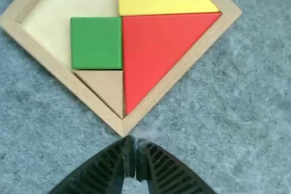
Would the green square at (96, 42) go between two walls 0.08 meters apart?
Yes.

